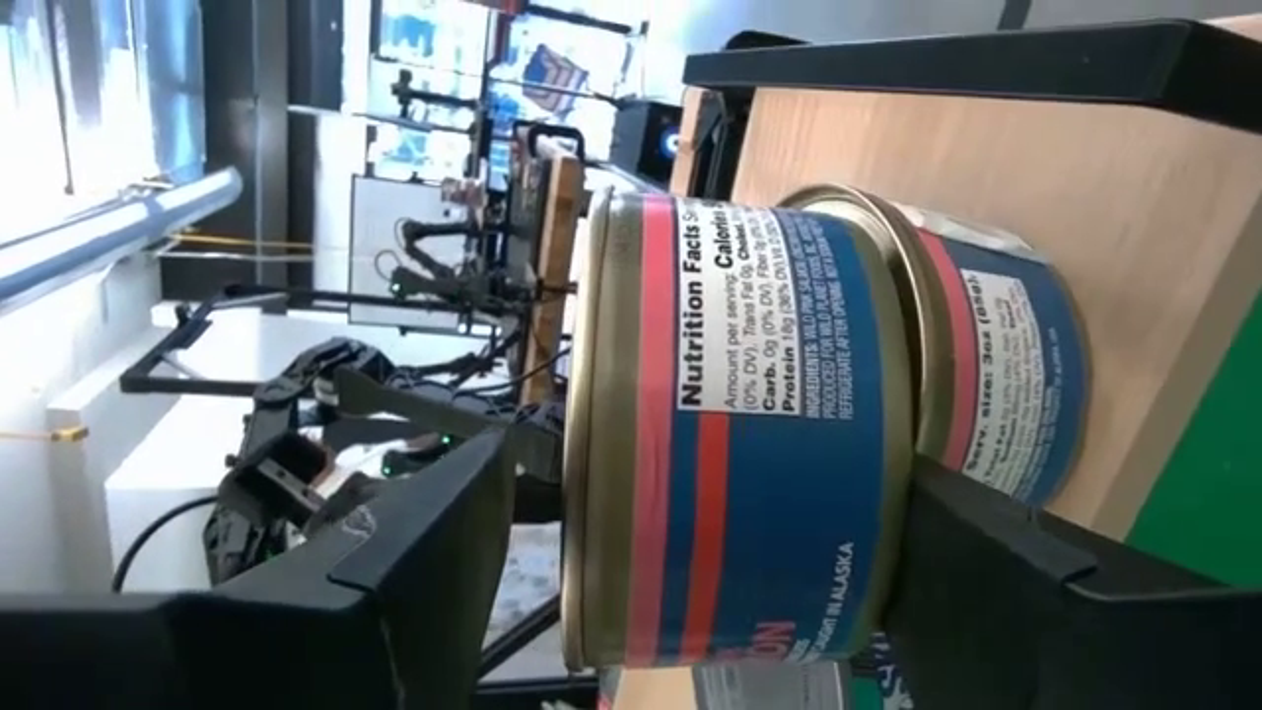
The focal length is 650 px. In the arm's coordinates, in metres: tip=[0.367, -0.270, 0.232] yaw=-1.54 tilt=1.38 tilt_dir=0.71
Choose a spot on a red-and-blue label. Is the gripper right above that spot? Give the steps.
Red-and-blue label: at (730, 413)
Going straight down, the gripper lands at: (1049, 497)
Gap right in the image ≈ 0.026 m (measured in the arm's xy plane; from this camera angle, the point appears left of the landing spot)
Gap up in the image ≈ -0.003 m
Image right, in the arm's axes = (cos(yaw), sin(yaw)) = (cos(-1.54), sin(-1.54)) = (0.031, -1.000)
Image up, in the arm's axes = (-sin(yaw), cos(yaw)) = (1.000, 0.031)
Move = gap right × image right + gap up × image up = 0.026 × (0.031, -1.000) + (-0.003) × (1.000, 0.031) = (-0.002, -0.026) m
Target = tip + move = (0.367, -0.270) + (-0.002, -0.026) = (0.365, -0.296) m
Distance to move = √((-0.002)² + (-0.026)²) = 0.026 m
Lined up (within 0.02 m)? 0.026 ≥ 0.02, so no
